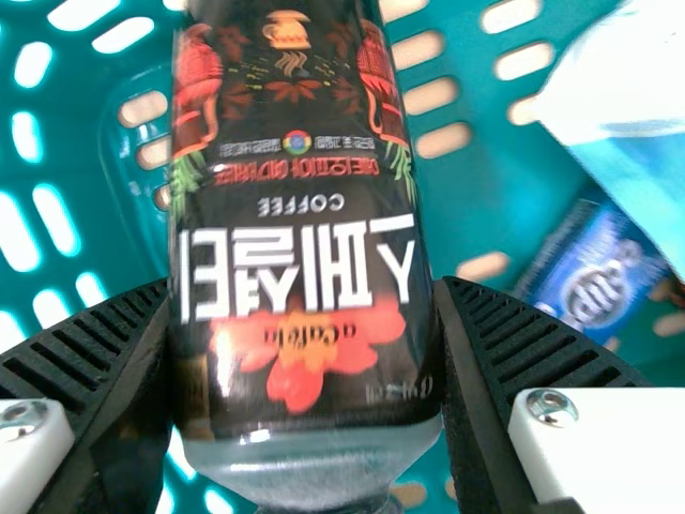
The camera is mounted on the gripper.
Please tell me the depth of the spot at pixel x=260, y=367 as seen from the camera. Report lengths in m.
0.084
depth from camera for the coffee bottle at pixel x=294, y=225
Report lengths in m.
0.087
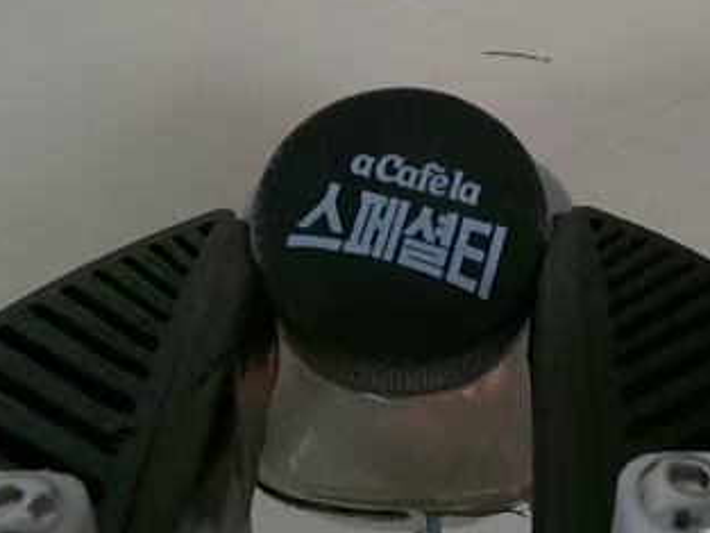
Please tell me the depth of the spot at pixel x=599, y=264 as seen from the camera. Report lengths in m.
0.109
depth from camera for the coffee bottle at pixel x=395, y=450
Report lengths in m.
0.131
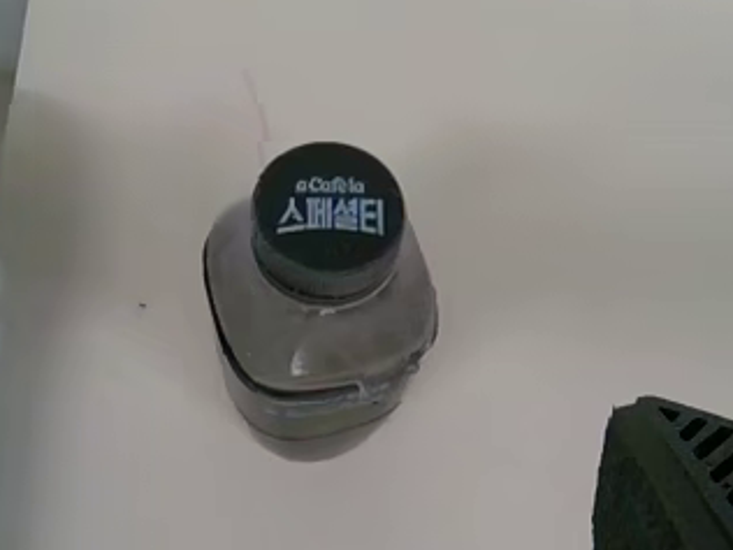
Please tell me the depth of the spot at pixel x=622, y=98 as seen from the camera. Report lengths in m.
0.452
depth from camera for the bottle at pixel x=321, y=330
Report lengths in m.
0.246
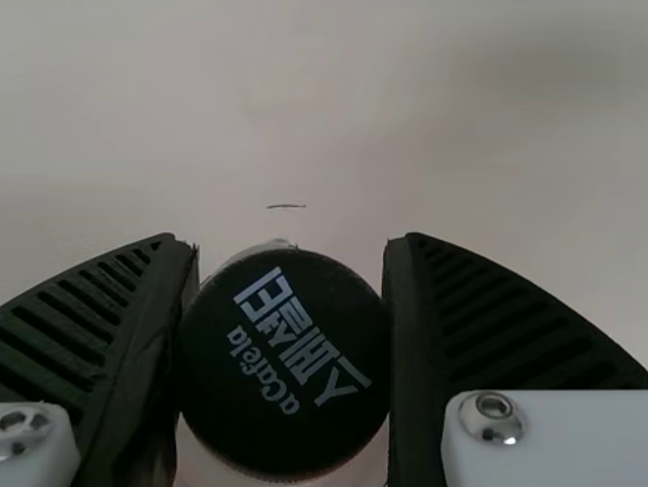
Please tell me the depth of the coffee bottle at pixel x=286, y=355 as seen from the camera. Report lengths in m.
0.100
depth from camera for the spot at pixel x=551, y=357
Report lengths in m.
0.087
